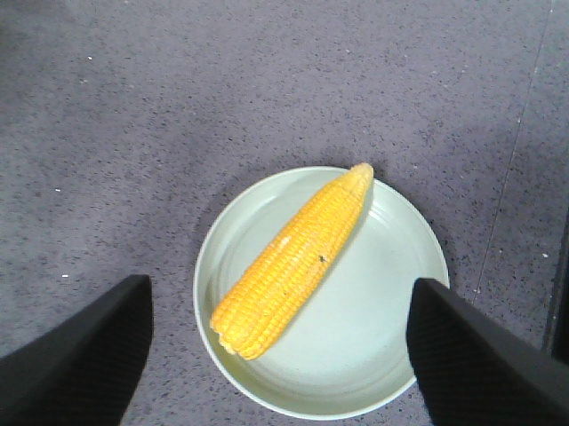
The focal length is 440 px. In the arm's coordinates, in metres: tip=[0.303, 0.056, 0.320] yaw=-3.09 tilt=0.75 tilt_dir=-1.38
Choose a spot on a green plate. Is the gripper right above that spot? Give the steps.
Green plate: at (339, 364)
Where the gripper would land: (317, 350)
Error right in the image ≈ 0.016 m
Error up in the image ≈ -0.011 m
Image right, in the arm's axes = (cos(yaw), sin(yaw)) = (cos(-3.09), sin(-3.09)) = (-0.999, -0.052)
Image up, in the arm's axes = (-sin(yaw), cos(yaw)) = (0.052, -0.999)
Move = error right × image right + error up × image up = 0.016 × (-0.999, -0.052) + (-0.011) × (0.052, -0.999) = (-0.017, 0.010) m
New position = tip + move = (0.303, 0.056) + (-0.017, 0.010) = (0.286, 0.066) m
Distance to move = √((-0.017)² + 0.010²) = 0.01972 m
Lined up (within 0.02 m)? 0.01972 < 0.02, so yes
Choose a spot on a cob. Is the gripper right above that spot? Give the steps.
Cob: at (281, 279)
Where the gripper would land: (317, 350)
Error right in the image ≈ -0.023 m
Error up in the image ≈ 0.046 m
Image right, in the arm's axes = (cos(yaw), sin(yaw)) = (cos(-3.09), sin(-3.09)) = (-0.999, -0.052)
Image up, in the arm's axes = (-sin(yaw), cos(yaw)) = (0.052, -0.999)
Move = error right × image right + error up × image up = -0.023 × (-0.999, -0.052) + 0.046 × (0.052, -0.999) = (0.025, -0.045) m
New position = tip + move = (0.303, 0.056) + (0.025, -0.045) = (0.328, 0.011) m
Distance to move = √(0.025² + (-0.045)²) = 0.051 m
Lined up (within 0.02 m)? 0.051 ≥ 0.02, so no
